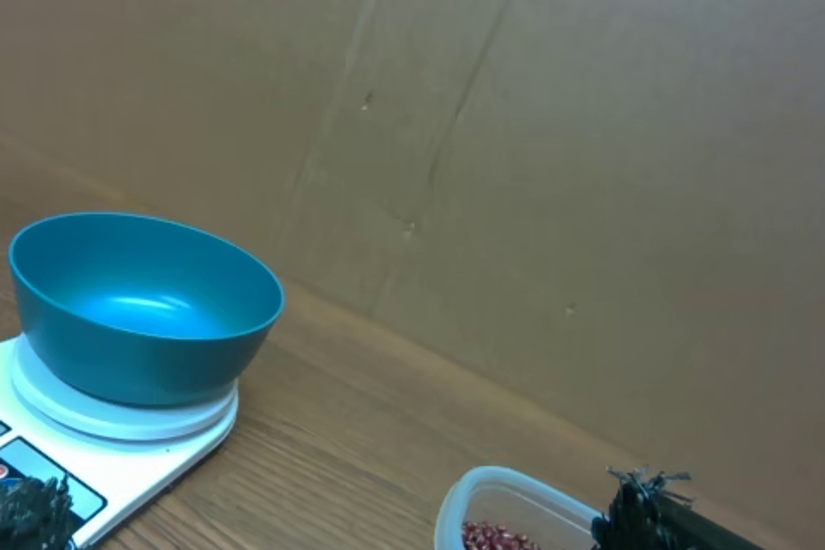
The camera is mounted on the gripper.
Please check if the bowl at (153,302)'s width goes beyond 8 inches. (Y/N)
N

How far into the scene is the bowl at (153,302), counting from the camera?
0.421 metres

